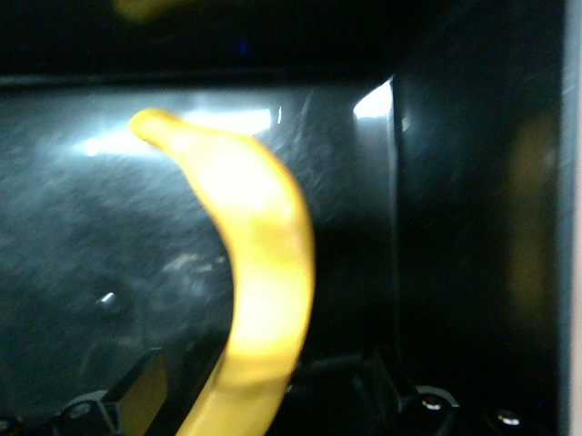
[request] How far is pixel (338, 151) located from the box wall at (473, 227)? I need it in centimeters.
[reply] Just about 7.4 centimetres.
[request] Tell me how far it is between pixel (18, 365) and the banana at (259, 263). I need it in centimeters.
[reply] Close to 14.0 centimetres.
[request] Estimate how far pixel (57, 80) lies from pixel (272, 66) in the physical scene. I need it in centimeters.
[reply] Roughly 9.8 centimetres in a straight line.
